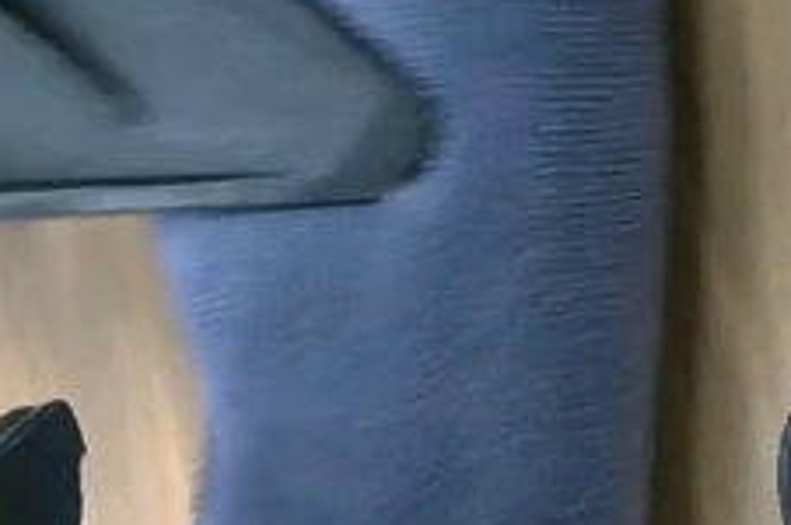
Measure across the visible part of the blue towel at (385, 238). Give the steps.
Real size ≈ 6.1 cm
Edges: (162, 238), (663, 238)
Size in the image = 663 - 162 = 501 px
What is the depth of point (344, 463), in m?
0.162
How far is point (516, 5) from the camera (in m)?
0.154
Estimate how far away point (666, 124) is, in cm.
17.5
